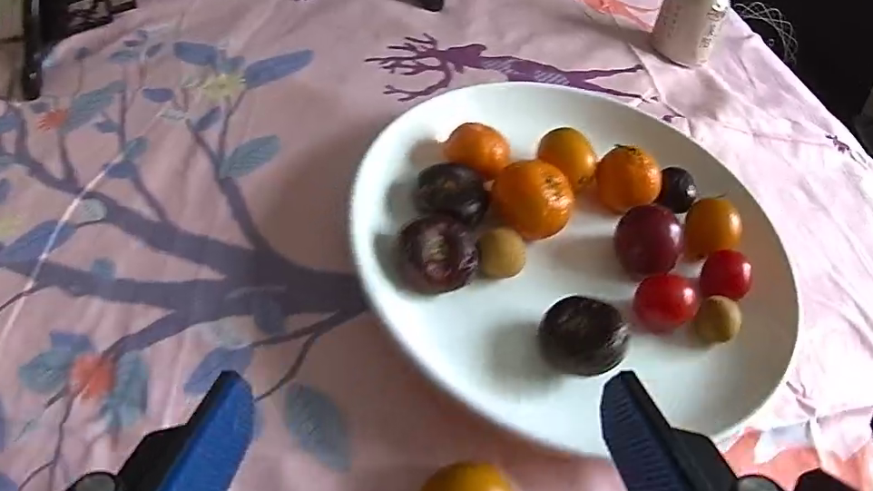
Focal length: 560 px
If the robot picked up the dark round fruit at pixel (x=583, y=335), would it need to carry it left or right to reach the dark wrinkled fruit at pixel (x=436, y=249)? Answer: left
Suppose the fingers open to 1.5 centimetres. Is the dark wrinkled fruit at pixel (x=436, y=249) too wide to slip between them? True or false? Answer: true
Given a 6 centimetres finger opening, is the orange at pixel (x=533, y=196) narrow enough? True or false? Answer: true
